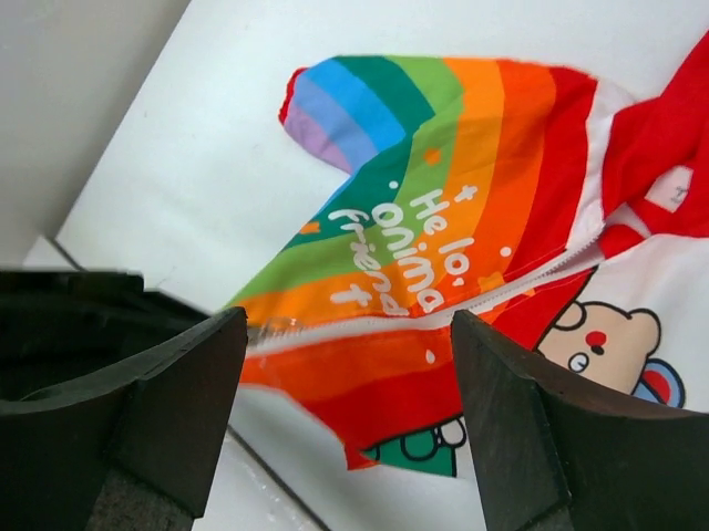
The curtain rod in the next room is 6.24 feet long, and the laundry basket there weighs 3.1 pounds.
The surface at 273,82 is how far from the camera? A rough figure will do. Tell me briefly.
Close to 21 inches.
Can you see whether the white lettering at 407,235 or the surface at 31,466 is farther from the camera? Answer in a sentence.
It's the white lettering at 407,235.
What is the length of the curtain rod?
6.24 feet
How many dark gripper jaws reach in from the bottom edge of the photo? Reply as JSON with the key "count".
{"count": 2}
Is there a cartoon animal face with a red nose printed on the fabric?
Yes, there is.
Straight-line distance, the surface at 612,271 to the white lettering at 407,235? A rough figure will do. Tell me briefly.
Roughly 6 inches.
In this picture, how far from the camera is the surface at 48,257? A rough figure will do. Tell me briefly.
Around 26 inches.
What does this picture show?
A dark two-jawed gripper is over a colourful rainbow-striped fabric item with a zipper, white lettering and cartoon animal prints, lying on a white surface.
